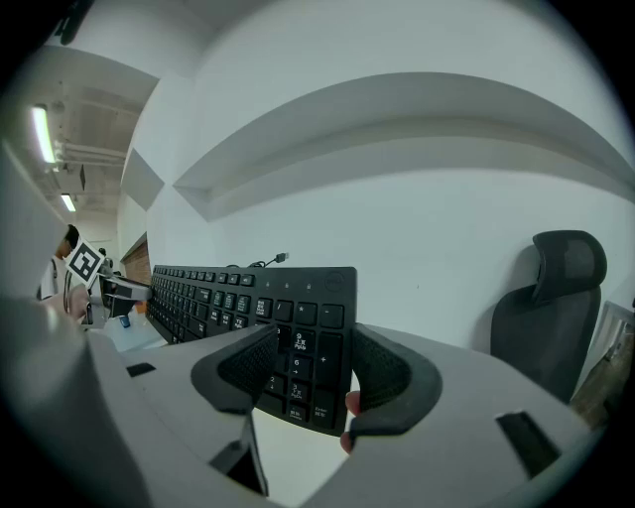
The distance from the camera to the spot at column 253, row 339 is 0.08 m.
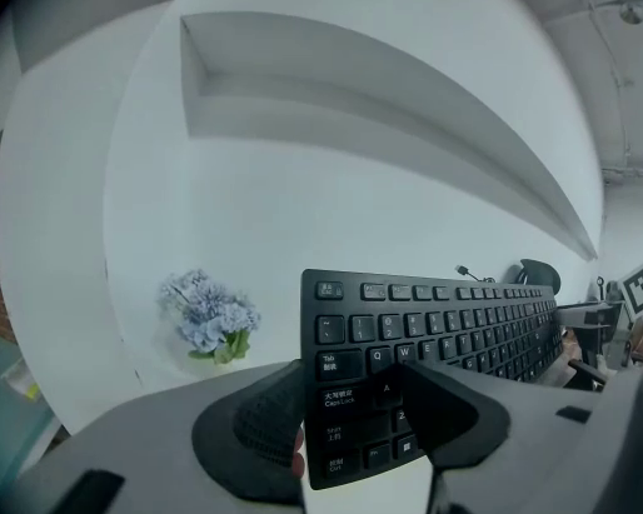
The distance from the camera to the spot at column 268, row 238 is 0.37 m.
